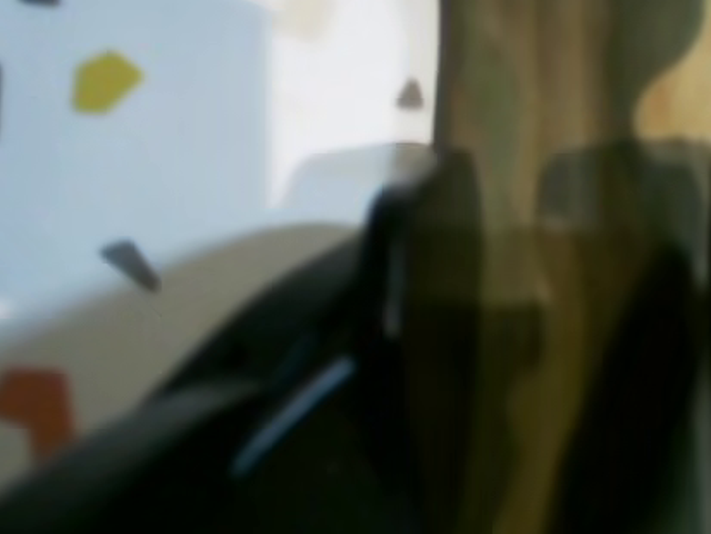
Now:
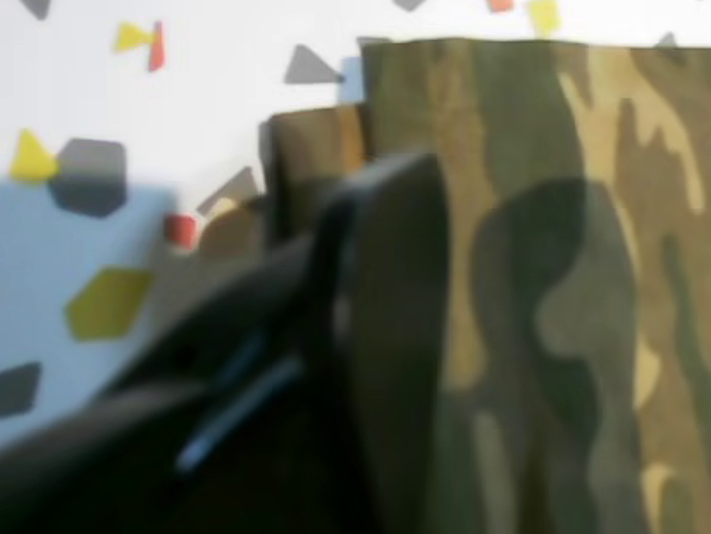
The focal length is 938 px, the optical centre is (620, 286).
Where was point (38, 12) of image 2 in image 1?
out of view
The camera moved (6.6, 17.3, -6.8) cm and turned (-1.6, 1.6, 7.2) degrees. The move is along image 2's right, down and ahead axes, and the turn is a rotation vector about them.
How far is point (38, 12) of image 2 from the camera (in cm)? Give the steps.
Same point in image 1: out of view, so can't triangulate
Depth by eye ≈ 16.1 cm
